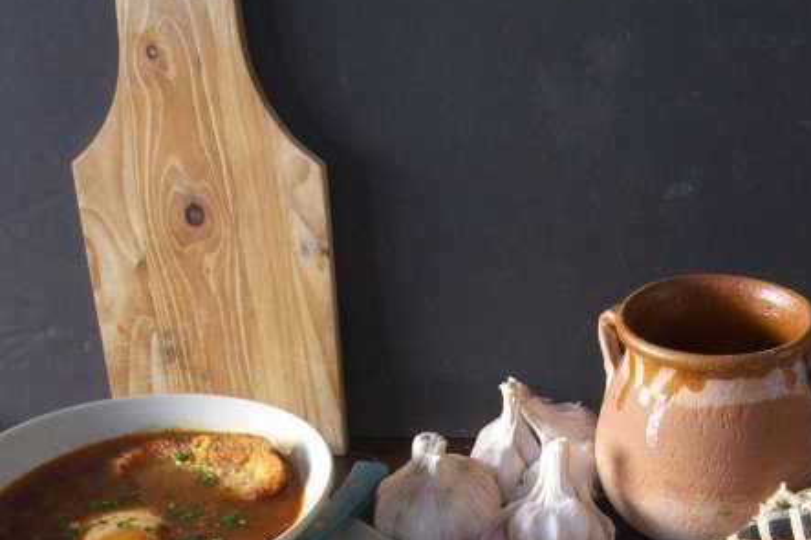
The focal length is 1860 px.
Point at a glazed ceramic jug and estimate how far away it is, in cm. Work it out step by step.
Position in the image: (711, 403)
Edge pixels: (656, 539), (762, 282)
Span in pixels = sqrt((762 - 656)^2 + (539 - 282)^2) = 278 px
Real span: about 12.5 cm
Distance from the camera = focal length * real span / span in pixels = 1860 * 12.5 / 278 = 83.6 cm
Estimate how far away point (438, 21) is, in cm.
89.5
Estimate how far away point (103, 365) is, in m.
1.026
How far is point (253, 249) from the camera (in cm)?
95.2
